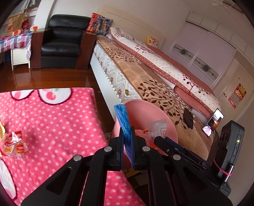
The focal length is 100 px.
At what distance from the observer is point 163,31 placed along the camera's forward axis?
197.1 centimetres

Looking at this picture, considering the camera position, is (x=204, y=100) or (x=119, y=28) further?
(x=119, y=28)

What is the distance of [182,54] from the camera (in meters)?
2.317

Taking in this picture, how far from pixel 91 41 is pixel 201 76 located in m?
2.556

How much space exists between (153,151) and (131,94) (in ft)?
1.738

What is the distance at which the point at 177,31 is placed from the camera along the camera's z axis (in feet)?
6.986

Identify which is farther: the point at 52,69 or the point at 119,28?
the point at 119,28

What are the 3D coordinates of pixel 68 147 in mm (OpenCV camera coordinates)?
(-130, 98, 176)

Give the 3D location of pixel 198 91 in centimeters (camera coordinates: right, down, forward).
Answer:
(42.8, -7.1, 48.2)

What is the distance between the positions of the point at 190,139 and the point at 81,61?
1.455 meters

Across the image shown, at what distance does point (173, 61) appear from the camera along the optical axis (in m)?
1.514

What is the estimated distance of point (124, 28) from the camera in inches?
61.19

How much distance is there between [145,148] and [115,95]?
681 millimetres

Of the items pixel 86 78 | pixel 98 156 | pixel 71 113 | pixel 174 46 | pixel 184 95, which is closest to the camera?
pixel 98 156

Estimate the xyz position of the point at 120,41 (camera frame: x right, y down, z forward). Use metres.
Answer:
(-0.091, -0.799, 1.106)

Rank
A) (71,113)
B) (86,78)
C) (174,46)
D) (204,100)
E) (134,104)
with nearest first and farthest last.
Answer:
1. (71,113)
2. (134,104)
3. (204,100)
4. (86,78)
5. (174,46)

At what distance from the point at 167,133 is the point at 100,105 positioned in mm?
805

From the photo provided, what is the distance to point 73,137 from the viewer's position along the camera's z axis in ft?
0.647

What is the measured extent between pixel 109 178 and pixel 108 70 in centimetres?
80.9

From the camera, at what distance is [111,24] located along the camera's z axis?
1.389 m

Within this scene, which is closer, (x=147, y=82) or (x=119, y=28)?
(x=147, y=82)

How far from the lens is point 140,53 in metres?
0.850

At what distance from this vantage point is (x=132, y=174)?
36.1cm
